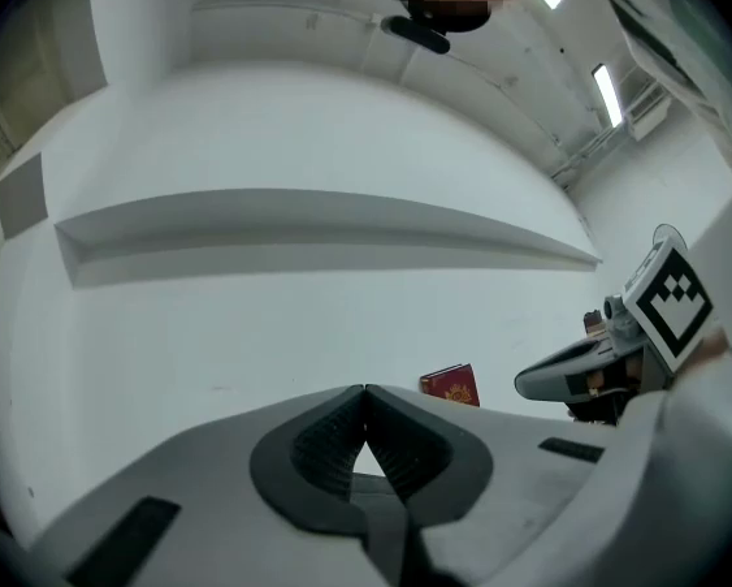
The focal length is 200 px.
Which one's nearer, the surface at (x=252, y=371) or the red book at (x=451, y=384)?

the surface at (x=252, y=371)

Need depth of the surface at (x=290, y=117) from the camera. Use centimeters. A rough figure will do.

~56 cm

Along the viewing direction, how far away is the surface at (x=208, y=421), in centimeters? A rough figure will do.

~33 cm

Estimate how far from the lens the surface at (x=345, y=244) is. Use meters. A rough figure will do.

~0.63 m

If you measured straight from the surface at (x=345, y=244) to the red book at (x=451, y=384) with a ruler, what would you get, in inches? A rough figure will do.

~21 in

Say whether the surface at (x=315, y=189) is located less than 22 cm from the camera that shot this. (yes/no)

no

